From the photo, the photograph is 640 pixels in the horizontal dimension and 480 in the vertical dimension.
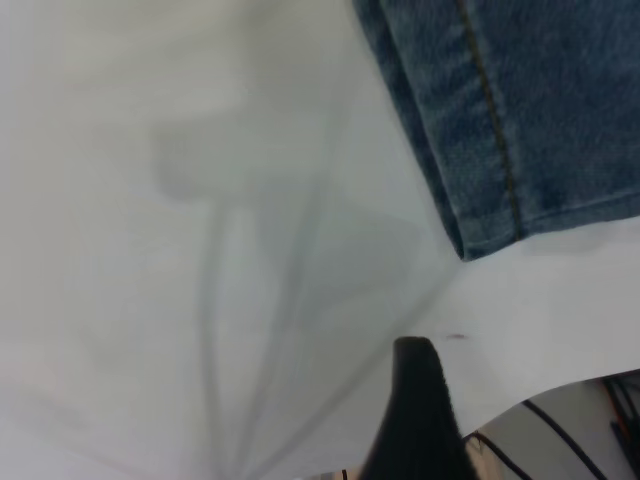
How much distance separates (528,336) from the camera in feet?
0.736

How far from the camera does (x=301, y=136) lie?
0.602 feet

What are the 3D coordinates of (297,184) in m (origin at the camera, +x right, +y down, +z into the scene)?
(-0.009, -0.020, 0.192)

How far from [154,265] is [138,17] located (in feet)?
0.265

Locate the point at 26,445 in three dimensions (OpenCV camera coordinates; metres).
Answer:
(-0.120, 0.079, 0.247)

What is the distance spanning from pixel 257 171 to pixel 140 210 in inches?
1.60

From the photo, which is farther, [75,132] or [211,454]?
[211,454]

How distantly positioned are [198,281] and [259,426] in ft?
0.231

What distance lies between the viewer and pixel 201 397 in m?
0.235

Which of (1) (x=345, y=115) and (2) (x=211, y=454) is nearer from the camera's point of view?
(1) (x=345, y=115)

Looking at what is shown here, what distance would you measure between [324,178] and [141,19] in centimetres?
6.8

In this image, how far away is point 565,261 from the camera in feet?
0.687

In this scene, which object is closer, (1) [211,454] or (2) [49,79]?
(2) [49,79]

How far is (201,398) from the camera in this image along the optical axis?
0.771ft

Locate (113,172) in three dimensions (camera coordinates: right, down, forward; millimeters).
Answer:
(-66, -23, 190)

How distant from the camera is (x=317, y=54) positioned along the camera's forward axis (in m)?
0.170

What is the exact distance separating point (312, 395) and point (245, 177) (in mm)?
93

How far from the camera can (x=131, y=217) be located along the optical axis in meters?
0.199

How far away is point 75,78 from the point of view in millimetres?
174

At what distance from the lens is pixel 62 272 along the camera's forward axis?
0.683 ft

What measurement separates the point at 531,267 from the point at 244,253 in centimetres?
9.8
